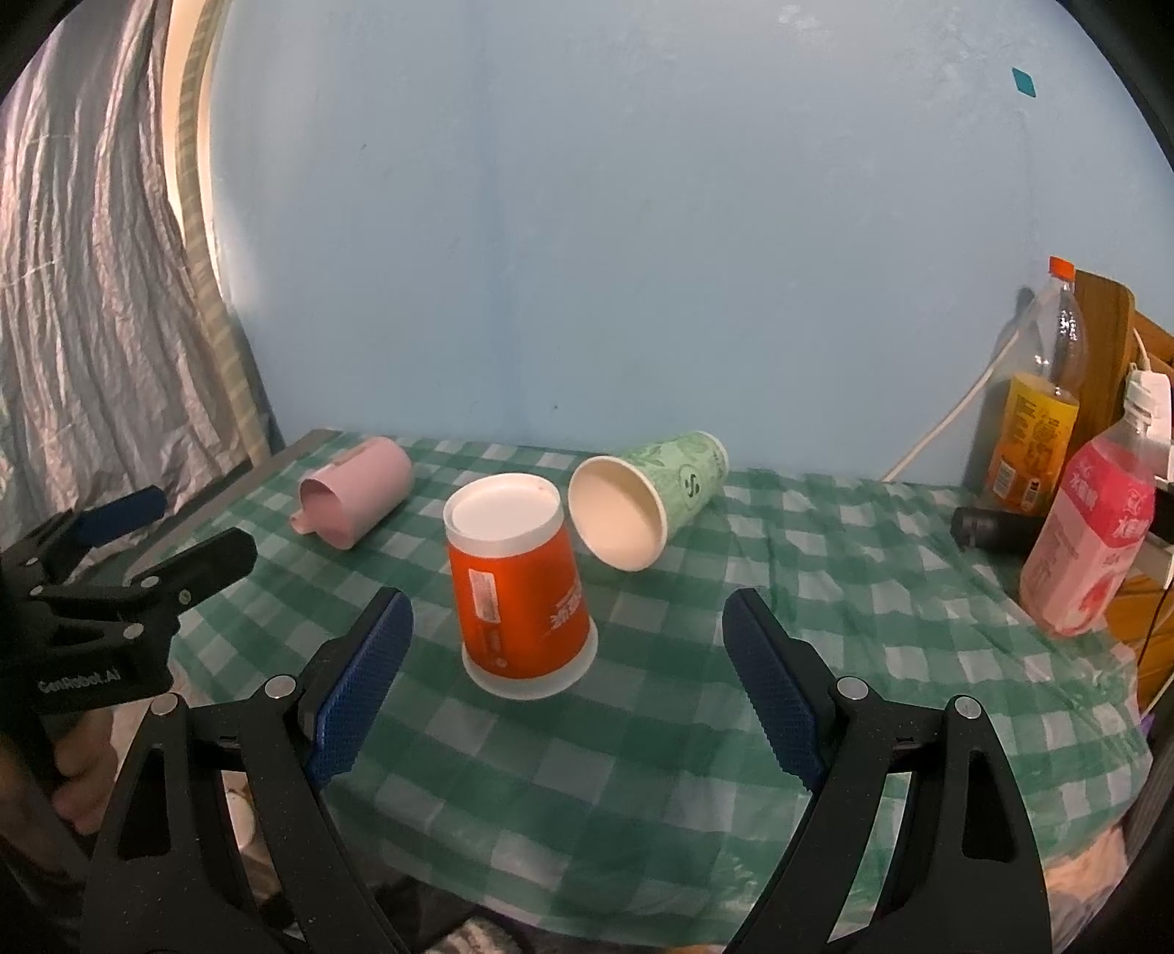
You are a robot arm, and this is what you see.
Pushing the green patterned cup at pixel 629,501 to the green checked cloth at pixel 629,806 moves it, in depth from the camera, closer
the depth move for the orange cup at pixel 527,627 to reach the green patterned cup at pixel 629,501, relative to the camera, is farther
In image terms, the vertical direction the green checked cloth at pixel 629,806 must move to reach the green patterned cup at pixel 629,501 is up.
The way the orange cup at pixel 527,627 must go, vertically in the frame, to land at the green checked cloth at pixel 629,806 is down.
